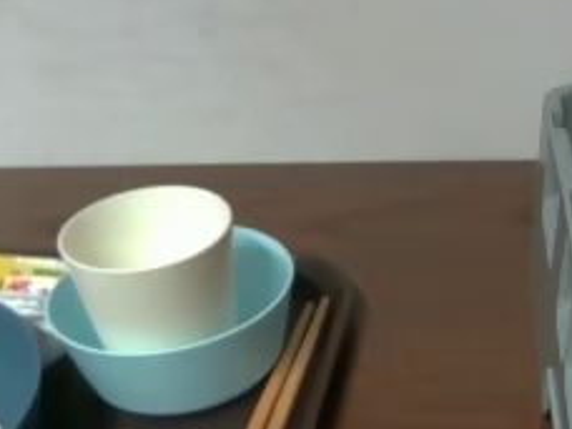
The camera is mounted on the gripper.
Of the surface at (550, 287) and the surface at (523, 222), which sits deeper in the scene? The surface at (523, 222).
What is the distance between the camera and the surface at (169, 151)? 67.5 centimeters.
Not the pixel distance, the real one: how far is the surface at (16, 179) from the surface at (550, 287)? 48.1 centimeters.
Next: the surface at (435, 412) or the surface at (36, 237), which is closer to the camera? The surface at (435, 412).
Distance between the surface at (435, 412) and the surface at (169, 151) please 37.9 centimeters.
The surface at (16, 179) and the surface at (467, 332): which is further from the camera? The surface at (16, 179).
